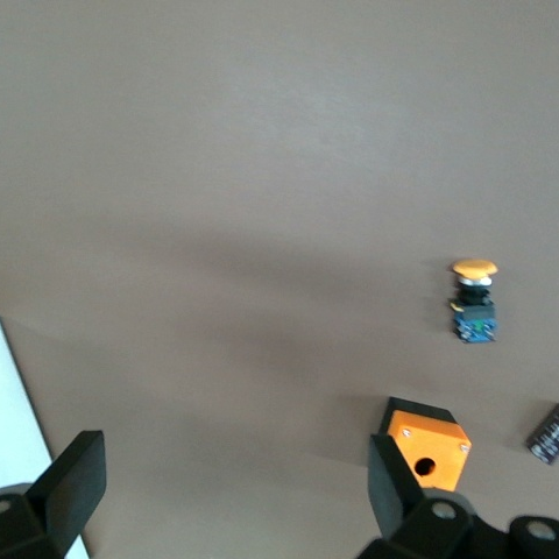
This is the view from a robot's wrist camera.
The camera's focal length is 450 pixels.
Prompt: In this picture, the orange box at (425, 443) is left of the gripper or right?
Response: Right.

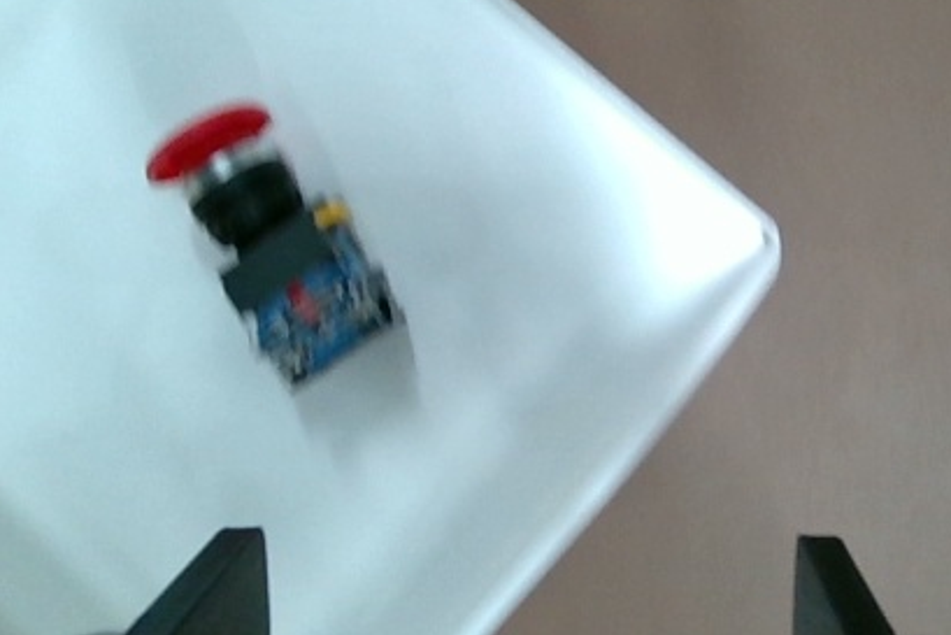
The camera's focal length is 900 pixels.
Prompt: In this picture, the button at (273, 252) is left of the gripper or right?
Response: Left.

